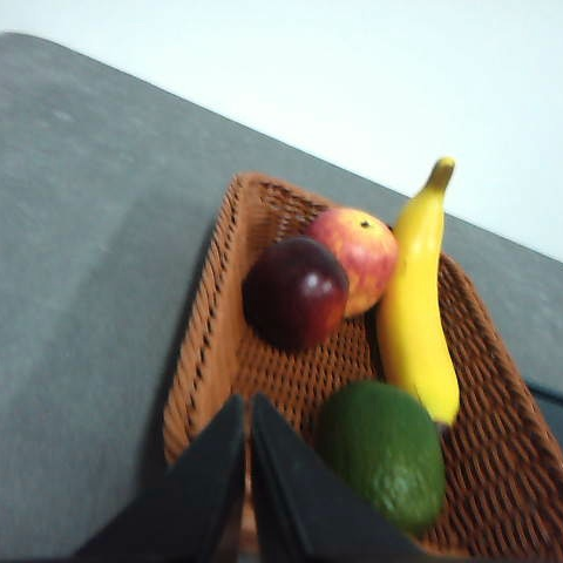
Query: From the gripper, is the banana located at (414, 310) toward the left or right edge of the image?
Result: Right
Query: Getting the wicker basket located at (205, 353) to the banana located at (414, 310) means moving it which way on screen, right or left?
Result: Right
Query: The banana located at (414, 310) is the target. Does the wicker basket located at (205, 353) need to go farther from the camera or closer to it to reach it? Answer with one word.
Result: Farther
